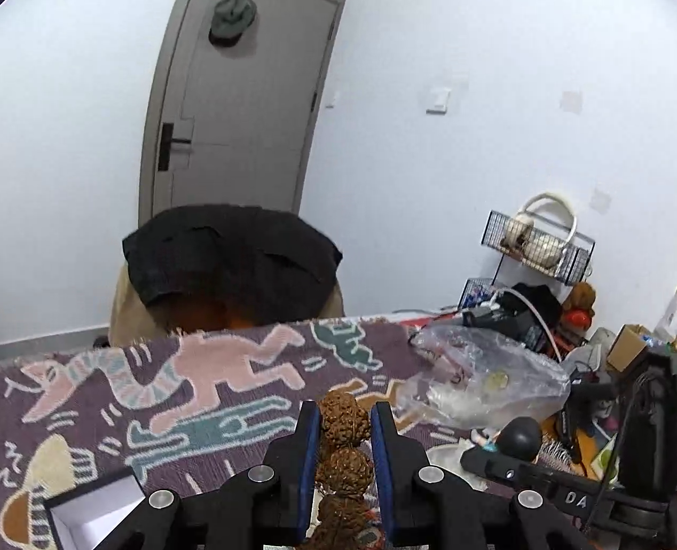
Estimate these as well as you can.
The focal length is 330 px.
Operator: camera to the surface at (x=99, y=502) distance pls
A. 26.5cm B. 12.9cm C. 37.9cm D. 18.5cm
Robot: D
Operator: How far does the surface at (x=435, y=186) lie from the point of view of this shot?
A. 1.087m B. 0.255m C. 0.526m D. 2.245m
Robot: A
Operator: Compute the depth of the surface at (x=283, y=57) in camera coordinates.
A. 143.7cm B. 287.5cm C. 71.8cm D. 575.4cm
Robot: A
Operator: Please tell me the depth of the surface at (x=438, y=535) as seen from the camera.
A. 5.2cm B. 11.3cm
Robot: A
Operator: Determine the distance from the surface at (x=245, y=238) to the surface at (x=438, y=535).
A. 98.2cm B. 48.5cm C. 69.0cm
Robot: C
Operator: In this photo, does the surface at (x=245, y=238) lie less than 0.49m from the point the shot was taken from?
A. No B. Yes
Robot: A
